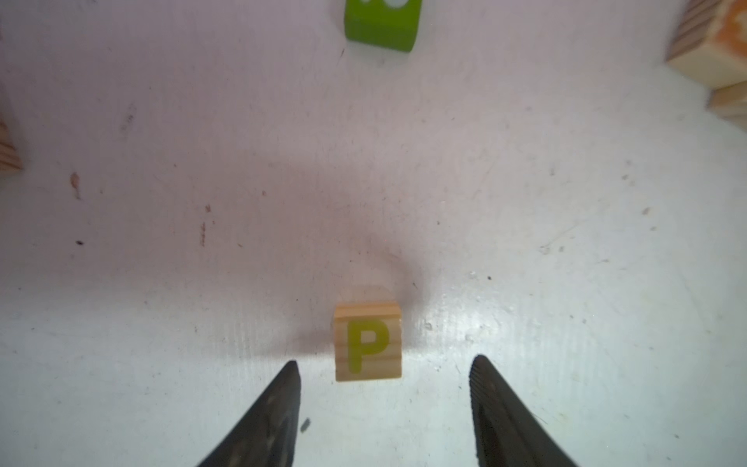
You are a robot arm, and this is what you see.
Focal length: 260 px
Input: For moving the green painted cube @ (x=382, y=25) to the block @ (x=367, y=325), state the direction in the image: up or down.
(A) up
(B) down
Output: B
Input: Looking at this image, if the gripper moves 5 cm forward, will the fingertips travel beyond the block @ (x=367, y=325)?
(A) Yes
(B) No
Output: A
